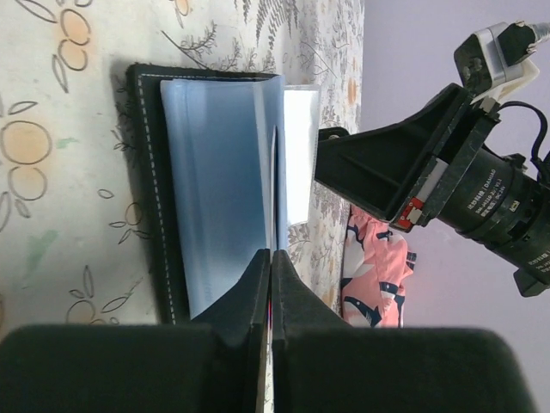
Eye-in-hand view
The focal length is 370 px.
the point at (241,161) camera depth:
15.4 cm.
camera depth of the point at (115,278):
12.1 cm.
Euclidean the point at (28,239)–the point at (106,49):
6.1 cm.
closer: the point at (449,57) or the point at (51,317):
The point at (51,317).
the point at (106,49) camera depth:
11.3 cm.
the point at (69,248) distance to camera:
10.4 cm.
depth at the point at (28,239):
9.3 cm.
